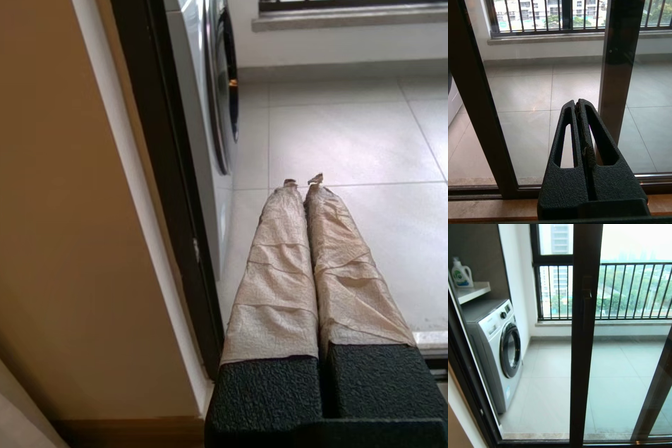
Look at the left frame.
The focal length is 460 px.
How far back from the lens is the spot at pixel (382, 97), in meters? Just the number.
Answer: 1.962
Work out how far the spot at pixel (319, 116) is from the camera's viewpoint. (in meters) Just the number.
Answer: 1.932
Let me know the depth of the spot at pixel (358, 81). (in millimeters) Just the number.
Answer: 2071
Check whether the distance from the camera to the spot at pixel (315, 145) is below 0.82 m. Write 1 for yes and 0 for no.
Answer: 0
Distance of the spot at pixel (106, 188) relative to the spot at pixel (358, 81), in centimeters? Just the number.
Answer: 183.3
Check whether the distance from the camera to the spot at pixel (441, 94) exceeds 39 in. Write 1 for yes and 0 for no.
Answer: 1
